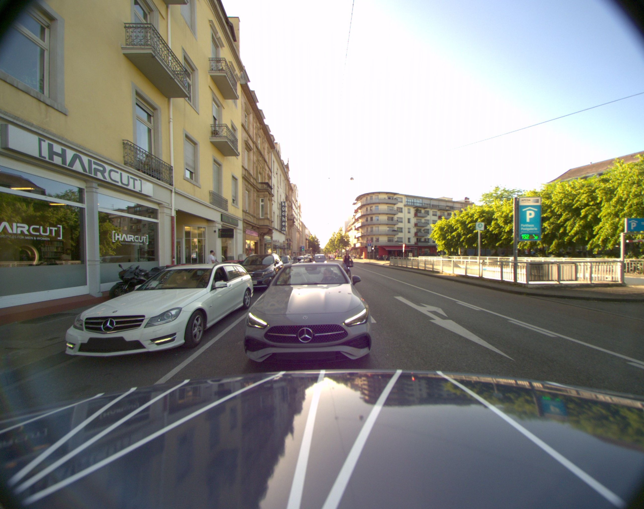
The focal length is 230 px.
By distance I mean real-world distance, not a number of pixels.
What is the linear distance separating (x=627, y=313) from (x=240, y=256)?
19228 millimetres

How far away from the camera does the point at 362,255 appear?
6757 cm

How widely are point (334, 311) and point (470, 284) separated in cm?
1133

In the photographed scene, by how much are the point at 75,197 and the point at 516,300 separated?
14.7m

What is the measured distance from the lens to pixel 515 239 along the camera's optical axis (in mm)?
10268

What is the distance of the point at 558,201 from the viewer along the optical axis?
18.8m

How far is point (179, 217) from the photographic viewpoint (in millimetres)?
13329

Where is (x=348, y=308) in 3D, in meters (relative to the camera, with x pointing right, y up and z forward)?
(0.38, -0.77, 3.36)

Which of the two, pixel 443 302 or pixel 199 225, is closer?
pixel 443 302

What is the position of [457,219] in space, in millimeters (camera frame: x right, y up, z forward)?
(17931, 5059, 30233)

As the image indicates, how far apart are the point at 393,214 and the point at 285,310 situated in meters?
63.4

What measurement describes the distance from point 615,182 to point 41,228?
3325cm

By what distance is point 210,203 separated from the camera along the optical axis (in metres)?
13.6

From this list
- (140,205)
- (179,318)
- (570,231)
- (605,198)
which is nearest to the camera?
(179,318)

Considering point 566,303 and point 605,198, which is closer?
point 566,303

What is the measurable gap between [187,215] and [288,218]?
1216 inches

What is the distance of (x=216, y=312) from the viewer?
4777 mm

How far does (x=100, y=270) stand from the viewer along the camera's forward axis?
7.10m

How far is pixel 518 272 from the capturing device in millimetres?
10026

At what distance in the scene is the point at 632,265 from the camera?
14.2 m

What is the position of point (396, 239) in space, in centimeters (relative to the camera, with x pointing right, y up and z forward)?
(2046, 480, 6284)

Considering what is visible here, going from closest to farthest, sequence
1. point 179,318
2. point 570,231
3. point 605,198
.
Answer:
point 179,318 < point 605,198 < point 570,231

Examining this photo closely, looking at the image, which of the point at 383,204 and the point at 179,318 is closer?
the point at 179,318
